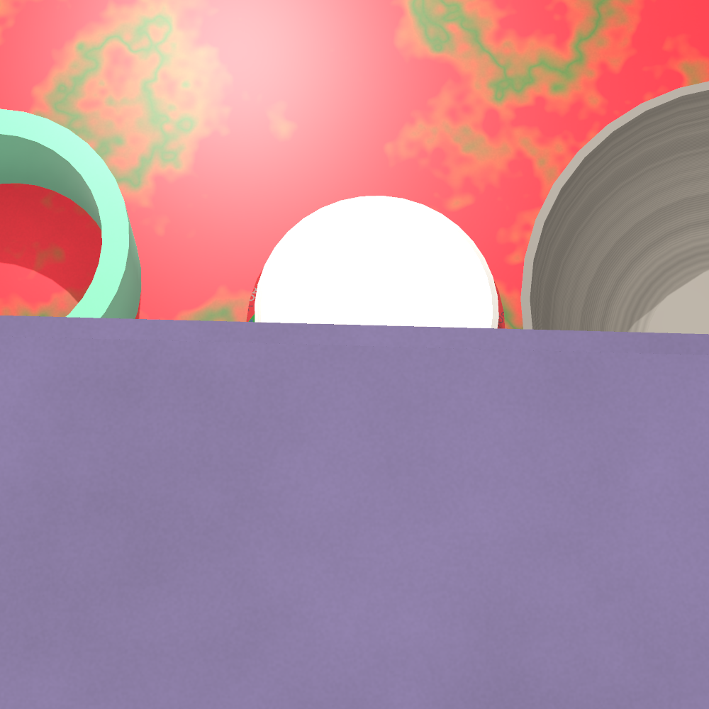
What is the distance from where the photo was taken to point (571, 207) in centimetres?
74.8

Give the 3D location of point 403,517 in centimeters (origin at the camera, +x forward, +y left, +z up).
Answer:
(39.6, -0.9, -2.9)

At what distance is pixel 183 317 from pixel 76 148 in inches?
2.92

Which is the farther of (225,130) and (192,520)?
(225,130)

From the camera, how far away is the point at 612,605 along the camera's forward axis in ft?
1.285

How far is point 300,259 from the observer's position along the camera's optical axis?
0.682m

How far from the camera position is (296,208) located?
79.3 centimetres

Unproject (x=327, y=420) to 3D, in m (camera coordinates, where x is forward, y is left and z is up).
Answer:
(0.401, 0.005, -0.012)

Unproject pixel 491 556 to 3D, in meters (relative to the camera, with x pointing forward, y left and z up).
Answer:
(0.394, -0.024, -0.036)

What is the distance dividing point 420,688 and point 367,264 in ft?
1.006

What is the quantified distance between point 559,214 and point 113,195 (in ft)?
0.492

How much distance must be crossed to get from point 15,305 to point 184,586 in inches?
15.94

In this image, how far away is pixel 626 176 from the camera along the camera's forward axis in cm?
76.2

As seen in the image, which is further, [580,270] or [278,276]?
[580,270]

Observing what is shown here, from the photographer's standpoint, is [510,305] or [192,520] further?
[510,305]

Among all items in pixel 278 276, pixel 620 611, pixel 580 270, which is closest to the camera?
pixel 620 611

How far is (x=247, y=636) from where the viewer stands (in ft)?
1.279

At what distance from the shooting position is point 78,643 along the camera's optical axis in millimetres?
389

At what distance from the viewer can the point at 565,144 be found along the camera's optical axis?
0.801 meters

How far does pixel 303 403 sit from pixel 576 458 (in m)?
0.051

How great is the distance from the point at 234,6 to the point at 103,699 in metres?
0.468

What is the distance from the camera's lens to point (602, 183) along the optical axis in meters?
0.757

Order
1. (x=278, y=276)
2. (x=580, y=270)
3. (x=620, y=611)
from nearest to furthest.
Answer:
(x=620, y=611)
(x=278, y=276)
(x=580, y=270)
